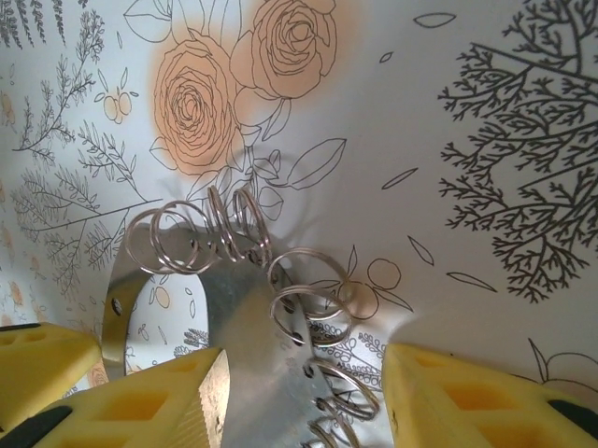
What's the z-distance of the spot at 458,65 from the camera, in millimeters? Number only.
70
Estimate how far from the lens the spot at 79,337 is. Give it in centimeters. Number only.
18.8
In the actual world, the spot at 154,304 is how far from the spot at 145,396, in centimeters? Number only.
8.8
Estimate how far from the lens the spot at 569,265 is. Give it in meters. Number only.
0.067
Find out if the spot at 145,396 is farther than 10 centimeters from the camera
nope
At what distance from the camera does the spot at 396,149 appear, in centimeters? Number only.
8.1
